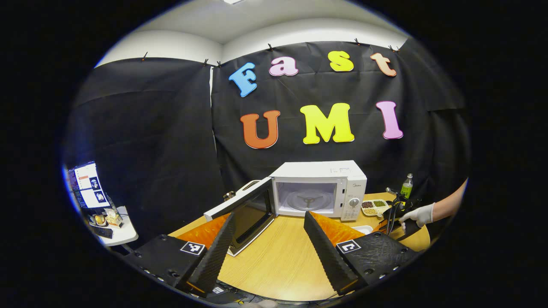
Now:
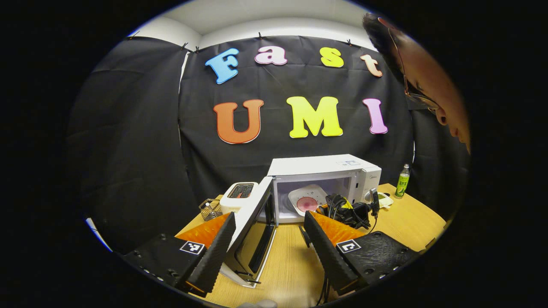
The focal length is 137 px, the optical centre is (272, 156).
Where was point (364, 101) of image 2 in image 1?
[377, 104]
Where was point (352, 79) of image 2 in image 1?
[363, 82]
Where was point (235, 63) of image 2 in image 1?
[253, 77]
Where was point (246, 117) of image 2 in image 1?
[266, 126]
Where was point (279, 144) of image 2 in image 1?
[295, 149]
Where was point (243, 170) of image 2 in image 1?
[262, 170]
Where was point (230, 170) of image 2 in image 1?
[255, 169]
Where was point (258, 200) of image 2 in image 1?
[249, 192]
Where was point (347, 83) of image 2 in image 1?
[359, 87]
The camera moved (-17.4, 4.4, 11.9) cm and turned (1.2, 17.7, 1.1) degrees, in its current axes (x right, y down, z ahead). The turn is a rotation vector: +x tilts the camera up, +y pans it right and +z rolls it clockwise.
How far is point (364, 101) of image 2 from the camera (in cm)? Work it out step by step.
In image 1: (377, 104)
Lens distortion: too large to triangulate
Estimated depth ≈ 69.9 cm
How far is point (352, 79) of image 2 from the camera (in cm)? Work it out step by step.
In image 1: (363, 82)
Lens distortion: too large to triangulate
Estimated depth ≈ 69.8 cm
